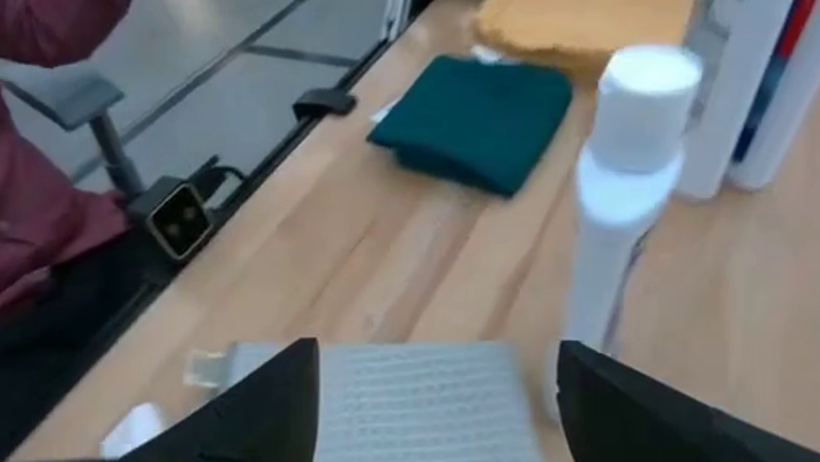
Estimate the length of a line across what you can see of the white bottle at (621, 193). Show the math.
True size ≈ 2.9 cm
Edges: (575, 181), (664, 205)
Apparent size = sqrt((664 - 575)^2 + (205 - 181)^2) = 92 px
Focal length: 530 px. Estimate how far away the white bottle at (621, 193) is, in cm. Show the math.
Depth = focal length * true size / apparent size = 530 * 2.9 / 92 = 16.7 cm
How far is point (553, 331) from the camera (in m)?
0.305
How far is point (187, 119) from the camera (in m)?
2.089
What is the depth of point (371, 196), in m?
0.409
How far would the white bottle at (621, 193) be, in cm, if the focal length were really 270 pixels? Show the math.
Depth = focal length * true size / apparent size = 270 * 2.9 / 92 = 8.5 cm
